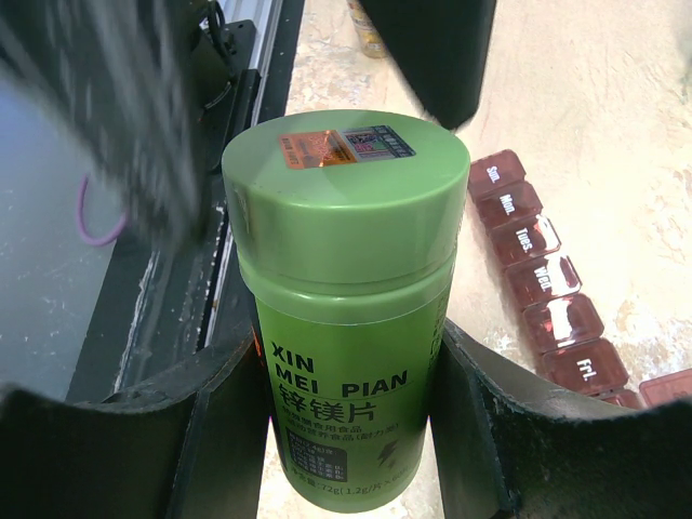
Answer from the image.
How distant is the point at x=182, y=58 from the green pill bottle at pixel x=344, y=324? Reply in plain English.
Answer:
Straight line: 2.0 inches.
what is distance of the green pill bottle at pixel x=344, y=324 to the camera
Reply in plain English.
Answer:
Its depth is about 3.2 inches.
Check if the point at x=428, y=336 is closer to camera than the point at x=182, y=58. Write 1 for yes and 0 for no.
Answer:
0
